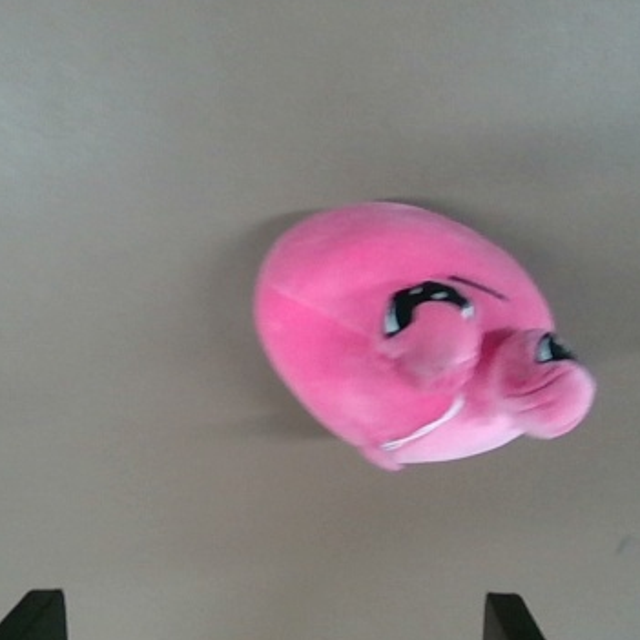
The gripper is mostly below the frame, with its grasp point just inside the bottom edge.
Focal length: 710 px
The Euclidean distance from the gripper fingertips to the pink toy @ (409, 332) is 188 mm.
